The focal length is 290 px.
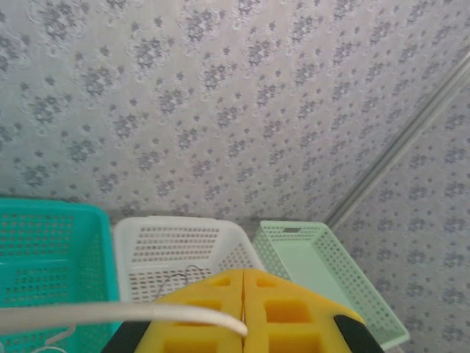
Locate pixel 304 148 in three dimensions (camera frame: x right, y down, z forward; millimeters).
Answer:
(164, -71, 709)

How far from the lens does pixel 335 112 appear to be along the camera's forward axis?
0.667 metres

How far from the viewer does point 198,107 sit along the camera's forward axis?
52.3 cm

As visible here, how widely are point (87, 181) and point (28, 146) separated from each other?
11.2 cm

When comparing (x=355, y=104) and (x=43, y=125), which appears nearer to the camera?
(x=43, y=125)

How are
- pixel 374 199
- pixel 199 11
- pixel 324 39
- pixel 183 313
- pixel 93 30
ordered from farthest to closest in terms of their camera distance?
pixel 374 199
pixel 324 39
pixel 199 11
pixel 93 30
pixel 183 313

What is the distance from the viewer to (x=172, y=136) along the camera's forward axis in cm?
54.1

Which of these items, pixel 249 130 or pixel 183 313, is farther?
pixel 249 130

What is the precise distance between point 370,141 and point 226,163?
0.427 meters

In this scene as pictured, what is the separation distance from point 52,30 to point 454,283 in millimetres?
946

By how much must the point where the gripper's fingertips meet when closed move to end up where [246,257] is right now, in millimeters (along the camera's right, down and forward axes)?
(14, 126, 481)

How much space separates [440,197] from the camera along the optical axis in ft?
2.426

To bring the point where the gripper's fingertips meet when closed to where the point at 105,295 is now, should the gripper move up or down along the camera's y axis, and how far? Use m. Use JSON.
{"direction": "down", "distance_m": 0.126}

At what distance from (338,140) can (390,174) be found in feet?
0.776

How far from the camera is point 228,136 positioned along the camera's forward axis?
59.4 centimetres

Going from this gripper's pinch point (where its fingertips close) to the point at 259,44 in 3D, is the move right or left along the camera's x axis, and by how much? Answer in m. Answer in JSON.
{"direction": "right", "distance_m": 0.035}

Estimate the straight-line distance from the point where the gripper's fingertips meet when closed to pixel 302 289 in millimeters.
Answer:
24

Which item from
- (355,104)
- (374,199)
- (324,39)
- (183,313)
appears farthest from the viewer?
(374,199)

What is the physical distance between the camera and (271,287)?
0.250 ft

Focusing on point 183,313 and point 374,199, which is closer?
point 183,313

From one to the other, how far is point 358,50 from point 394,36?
8.9cm

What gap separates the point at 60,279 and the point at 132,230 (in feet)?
0.439

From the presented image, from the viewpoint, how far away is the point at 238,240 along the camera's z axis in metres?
0.600

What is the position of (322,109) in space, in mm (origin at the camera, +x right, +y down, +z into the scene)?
(188, -151, 648)

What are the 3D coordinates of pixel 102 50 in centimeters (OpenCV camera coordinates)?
(-19.3, -17.9, 40.4)

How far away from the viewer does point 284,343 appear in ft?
0.192

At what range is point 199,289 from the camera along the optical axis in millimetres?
74
